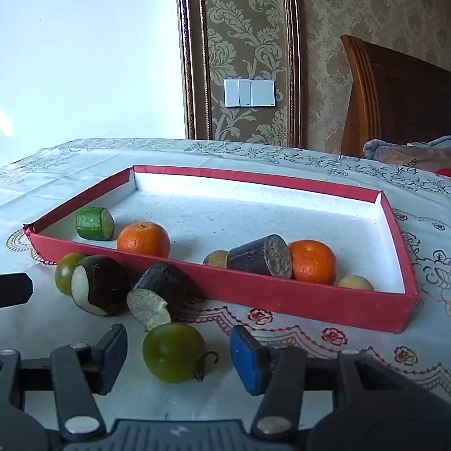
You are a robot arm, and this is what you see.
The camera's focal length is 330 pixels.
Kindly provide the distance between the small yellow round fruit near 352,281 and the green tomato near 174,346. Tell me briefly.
approx 12.7 cm

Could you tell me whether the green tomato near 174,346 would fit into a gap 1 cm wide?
nope

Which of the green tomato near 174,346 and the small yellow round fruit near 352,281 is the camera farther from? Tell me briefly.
The small yellow round fruit is farther.

